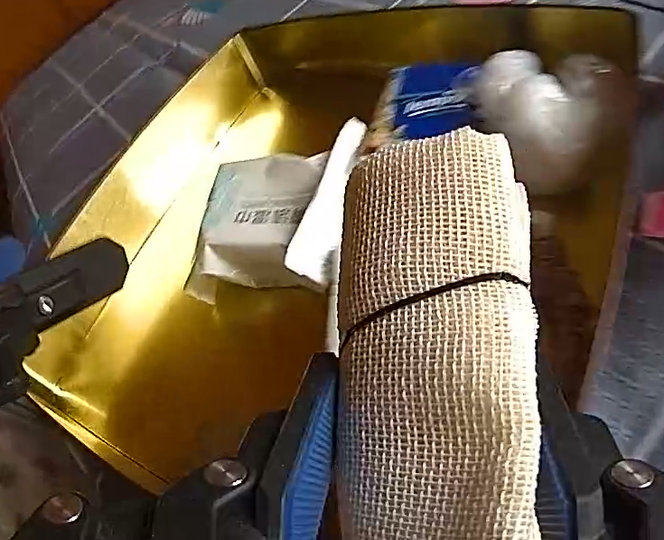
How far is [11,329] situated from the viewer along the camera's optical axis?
11.8 cm

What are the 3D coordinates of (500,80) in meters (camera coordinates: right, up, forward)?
(0.075, 0.086, 0.233)

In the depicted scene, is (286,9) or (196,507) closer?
(196,507)

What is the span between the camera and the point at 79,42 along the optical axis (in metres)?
0.66

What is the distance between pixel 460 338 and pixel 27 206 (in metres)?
0.46

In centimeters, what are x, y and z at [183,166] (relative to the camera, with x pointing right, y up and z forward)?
(-9.9, 6.5, 35.2)

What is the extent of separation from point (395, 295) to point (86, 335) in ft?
0.84

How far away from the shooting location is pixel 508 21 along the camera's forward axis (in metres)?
0.27

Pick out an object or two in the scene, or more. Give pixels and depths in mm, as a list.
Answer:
- gold tray [125, 310]: 307 mm

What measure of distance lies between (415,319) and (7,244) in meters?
0.20

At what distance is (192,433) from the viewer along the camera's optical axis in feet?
0.79

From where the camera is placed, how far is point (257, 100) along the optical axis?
1.259 feet

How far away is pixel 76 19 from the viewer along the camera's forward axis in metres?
0.78

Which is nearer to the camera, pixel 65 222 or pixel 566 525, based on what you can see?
pixel 566 525

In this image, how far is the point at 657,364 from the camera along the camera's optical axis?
18.0cm

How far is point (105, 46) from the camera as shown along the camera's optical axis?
23.58 inches

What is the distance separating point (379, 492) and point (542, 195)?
17.4 centimetres

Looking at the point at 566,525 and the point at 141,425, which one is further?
the point at 141,425
